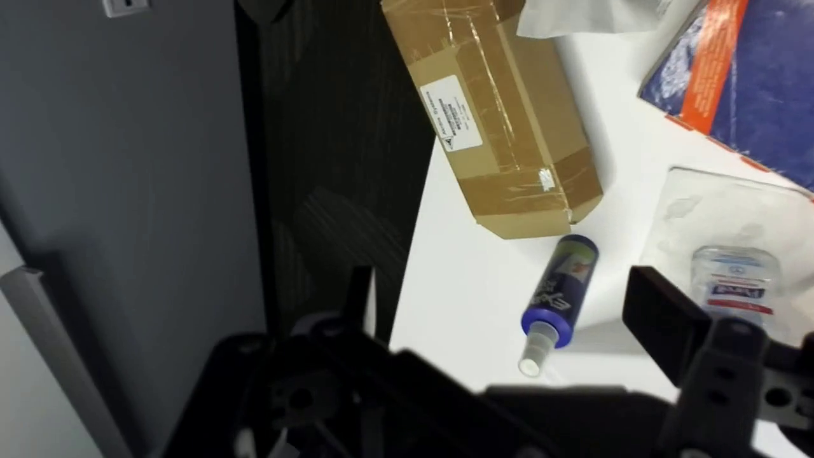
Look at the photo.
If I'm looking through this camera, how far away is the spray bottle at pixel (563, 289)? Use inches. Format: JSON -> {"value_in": 19.1}
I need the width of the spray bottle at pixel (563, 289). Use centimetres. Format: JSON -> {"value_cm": 4.8}
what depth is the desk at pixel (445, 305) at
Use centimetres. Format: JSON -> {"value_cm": 73.6}
